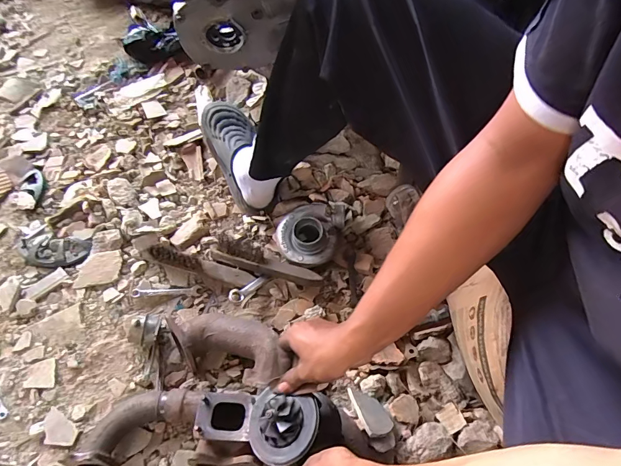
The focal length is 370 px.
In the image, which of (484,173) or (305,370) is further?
(305,370)

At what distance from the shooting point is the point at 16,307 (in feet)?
2.22

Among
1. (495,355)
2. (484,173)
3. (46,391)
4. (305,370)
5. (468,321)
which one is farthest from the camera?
(46,391)

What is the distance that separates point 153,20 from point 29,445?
1.08 meters

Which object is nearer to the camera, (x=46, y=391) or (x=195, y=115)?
(x=46, y=391)

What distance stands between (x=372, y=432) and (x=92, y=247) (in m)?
0.62

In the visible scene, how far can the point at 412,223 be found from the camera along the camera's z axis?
0.37 metres

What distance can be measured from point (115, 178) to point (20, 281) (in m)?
0.27

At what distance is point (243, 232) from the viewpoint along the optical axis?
793 mm

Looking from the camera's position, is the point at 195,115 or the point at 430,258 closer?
the point at 430,258

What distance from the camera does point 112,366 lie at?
652mm

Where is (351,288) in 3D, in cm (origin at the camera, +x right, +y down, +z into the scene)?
(8.3, 11.1, 74.6)

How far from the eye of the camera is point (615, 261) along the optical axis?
28.7cm

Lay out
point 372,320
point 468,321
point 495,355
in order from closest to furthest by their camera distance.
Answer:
point 372,320 < point 495,355 < point 468,321

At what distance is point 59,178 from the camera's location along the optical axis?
0.83 meters

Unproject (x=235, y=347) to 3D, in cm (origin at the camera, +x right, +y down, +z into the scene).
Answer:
(-12.6, 19.0, 62.3)

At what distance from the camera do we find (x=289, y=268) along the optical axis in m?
0.72

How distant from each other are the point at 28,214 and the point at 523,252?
2.933 ft

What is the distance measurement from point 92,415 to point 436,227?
621mm

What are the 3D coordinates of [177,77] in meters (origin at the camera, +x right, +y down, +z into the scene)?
(-0.353, -0.412, 0.993)

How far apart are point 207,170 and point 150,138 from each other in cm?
17.6

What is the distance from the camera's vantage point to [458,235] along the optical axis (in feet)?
1.13

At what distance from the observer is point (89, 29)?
3.445ft
